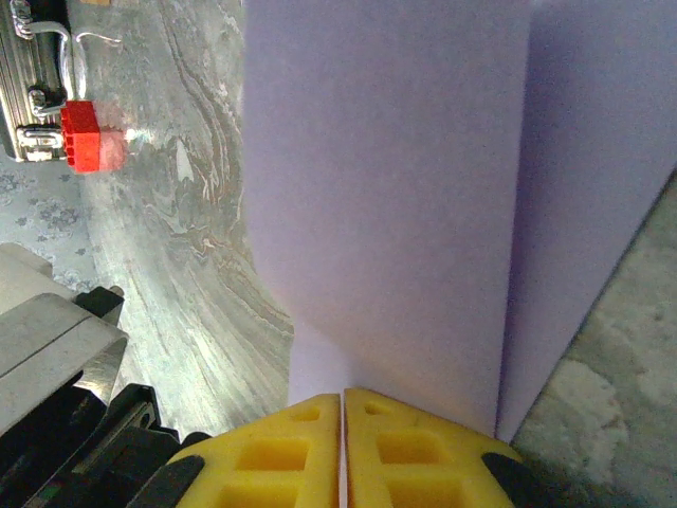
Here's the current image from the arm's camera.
### Which is the far one, the surface at [63, 210] or the lilac paper sheet at [391, 191]?
surface at [63, 210]

### Tell me the distance from the viewpoint to the surface at [112, 251]. (in inches) A rough figure will do. Number only.
17

### Please verify whether the lens is less than 2.6 in from the surface at [223, 205].
No

### The surface at [84, 209] is how far from the camera in inches? A rough figure will do. Number only.
23

### Is the surface at [214, 50] set back farther from the camera than the surface at [386, 105]?
Yes

### In the actual world, the surface at [63, 210] is how far from the lilac paper sheet at [391, 191] in inches? A rough figure will do. Number only.
27

### how about the surface at [62, 205], is it farther than 10 in from the camera
Yes

